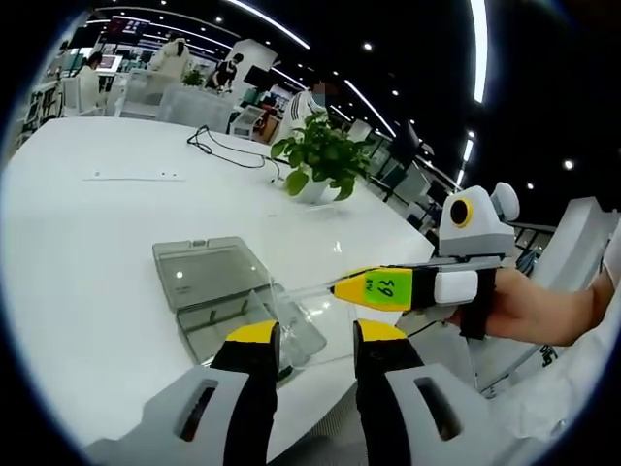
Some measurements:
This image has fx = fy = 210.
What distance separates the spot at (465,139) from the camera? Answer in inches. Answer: 129.1 in
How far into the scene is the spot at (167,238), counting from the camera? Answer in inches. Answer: 11.2 in
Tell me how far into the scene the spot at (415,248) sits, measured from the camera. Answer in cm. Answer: 109.9 cm
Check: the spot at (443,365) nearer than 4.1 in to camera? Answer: Nope
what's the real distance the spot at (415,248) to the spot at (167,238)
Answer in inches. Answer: 46.4 in
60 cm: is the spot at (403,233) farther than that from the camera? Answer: Yep
